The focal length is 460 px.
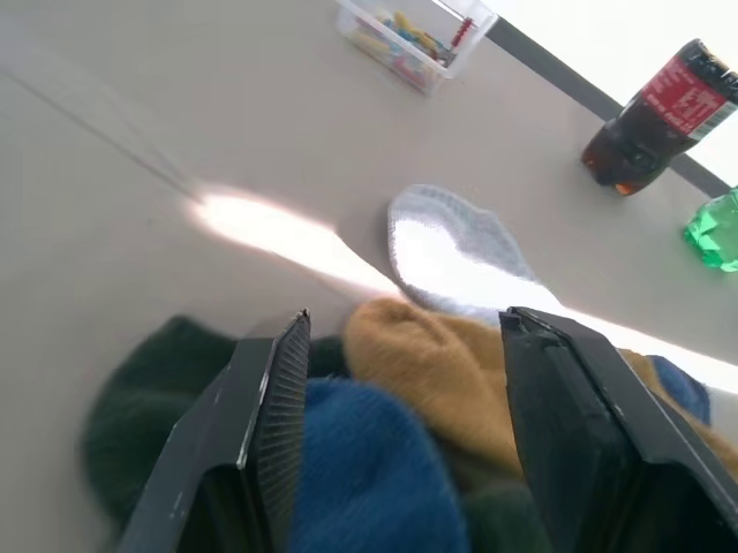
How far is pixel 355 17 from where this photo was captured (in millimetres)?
360

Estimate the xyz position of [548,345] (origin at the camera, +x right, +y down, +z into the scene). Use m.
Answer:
(0.032, 0.012, 0.079)

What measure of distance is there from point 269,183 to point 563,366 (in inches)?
7.61

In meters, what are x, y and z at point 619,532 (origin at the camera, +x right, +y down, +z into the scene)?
(0.035, 0.035, 0.062)

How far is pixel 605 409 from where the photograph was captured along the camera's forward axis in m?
0.064

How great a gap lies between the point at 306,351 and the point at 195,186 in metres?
0.136

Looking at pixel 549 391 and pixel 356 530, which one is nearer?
pixel 549 391

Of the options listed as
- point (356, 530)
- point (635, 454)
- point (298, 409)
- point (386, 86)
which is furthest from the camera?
point (386, 86)

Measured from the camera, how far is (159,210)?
0.200m

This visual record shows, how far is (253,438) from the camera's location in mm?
62

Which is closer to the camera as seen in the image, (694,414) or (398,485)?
(398,485)

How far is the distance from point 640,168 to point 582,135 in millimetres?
86

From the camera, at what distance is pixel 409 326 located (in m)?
0.181

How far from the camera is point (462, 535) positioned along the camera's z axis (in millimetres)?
120

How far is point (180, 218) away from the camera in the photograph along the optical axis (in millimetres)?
201

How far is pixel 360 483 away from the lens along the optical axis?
12.7cm

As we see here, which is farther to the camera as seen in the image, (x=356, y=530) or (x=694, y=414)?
(x=694, y=414)

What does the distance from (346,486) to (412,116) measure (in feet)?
0.914

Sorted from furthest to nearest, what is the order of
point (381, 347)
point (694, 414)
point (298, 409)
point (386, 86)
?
point (386, 86) → point (694, 414) → point (381, 347) → point (298, 409)

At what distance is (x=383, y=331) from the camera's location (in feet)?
0.569

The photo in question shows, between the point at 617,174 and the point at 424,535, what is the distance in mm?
395

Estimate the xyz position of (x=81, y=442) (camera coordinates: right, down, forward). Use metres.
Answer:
(-0.084, 0.050, 0.134)

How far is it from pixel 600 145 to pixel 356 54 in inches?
9.28
